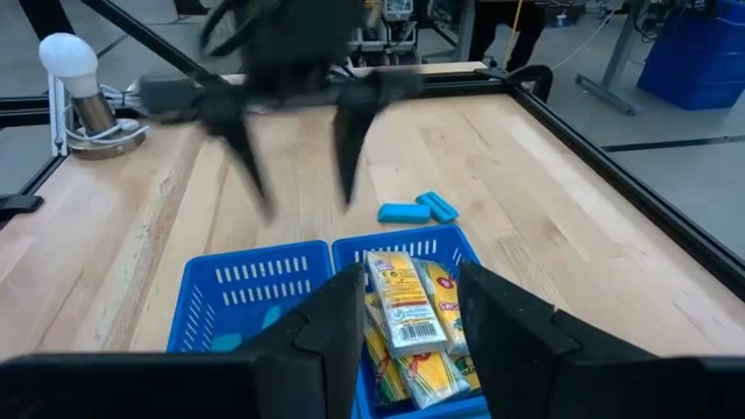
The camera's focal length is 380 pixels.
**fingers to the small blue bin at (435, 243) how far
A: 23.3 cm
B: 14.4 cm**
A: 23.3 cm

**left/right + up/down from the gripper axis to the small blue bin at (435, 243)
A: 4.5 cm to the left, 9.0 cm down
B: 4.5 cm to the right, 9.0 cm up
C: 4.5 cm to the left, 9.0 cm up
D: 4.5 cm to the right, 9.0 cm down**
D: 4.5 cm to the right, 9.0 cm down

